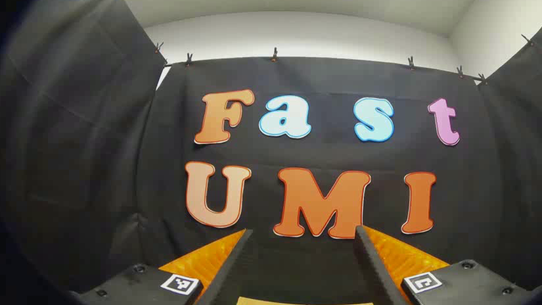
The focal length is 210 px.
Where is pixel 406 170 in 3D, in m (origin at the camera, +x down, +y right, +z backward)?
(0.090, 0.505, -0.669)

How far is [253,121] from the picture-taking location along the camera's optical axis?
2.832 ft

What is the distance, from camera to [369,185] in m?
0.684

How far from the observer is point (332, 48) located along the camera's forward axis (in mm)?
1578

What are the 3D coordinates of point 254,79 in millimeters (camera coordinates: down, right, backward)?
(-391, -86, -942)

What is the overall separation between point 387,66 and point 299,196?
82.3 cm

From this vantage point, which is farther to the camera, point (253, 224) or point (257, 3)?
point (257, 3)

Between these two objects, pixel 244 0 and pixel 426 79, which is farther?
pixel 244 0

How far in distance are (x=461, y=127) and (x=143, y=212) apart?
4.908 feet

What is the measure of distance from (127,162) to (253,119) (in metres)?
0.614

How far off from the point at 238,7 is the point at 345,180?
7.377 ft

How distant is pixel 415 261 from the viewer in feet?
0.252

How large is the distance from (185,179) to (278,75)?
68.2 centimetres

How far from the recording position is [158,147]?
2.825 ft

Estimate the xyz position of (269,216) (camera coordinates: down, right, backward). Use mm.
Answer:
(262, -10, -725)

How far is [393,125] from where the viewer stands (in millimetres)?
736

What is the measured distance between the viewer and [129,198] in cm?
75.0

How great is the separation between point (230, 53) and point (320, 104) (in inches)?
50.35

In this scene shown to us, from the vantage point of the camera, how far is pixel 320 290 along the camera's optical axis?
0.609m

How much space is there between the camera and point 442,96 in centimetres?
73.1

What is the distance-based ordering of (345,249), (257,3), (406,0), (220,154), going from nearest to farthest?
1. (345,249)
2. (220,154)
3. (406,0)
4. (257,3)

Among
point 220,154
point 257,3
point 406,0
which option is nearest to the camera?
point 220,154
